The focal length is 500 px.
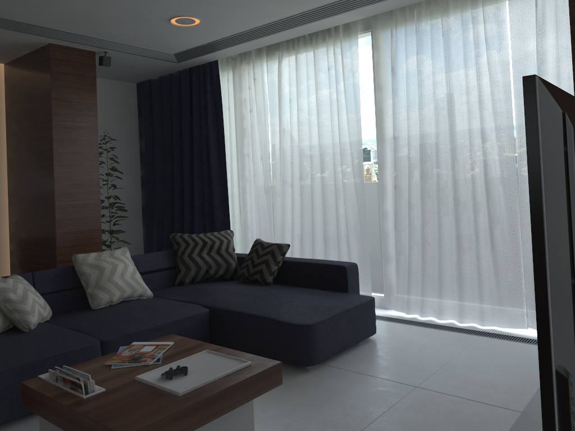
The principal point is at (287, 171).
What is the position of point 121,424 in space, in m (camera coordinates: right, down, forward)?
(-0.57, 0.88, 1.71)

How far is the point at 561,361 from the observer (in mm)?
725

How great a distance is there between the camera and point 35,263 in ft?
15.9

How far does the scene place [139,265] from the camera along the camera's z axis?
13.6 feet

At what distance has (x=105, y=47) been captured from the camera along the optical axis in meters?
4.80

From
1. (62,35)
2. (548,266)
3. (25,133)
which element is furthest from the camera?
(25,133)

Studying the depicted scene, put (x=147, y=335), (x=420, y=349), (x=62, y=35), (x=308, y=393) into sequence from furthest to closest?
(x=62, y=35), (x=420, y=349), (x=147, y=335), (x=308, y=393)

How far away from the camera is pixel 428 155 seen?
4.00 m

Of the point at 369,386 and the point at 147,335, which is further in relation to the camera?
the point at 147,335

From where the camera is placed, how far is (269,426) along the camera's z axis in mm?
2354

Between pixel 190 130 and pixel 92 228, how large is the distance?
163 cm

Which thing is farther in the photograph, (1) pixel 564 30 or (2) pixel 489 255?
(2) pixel 489 255

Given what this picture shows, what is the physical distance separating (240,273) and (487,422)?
2.37 metres

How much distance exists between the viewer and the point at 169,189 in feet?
20.0

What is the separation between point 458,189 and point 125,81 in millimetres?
4443

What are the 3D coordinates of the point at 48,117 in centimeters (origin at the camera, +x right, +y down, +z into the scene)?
(-224, -51, 463)

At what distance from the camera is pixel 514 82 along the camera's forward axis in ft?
11.7

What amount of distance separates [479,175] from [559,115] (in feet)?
10.4

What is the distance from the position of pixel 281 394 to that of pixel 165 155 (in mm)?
3957

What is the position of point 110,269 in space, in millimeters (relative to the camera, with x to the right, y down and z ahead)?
(-1307, 724, 3671)

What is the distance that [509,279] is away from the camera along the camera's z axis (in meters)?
3.62

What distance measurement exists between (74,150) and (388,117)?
116 inches

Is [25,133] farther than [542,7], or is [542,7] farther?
[25,133]
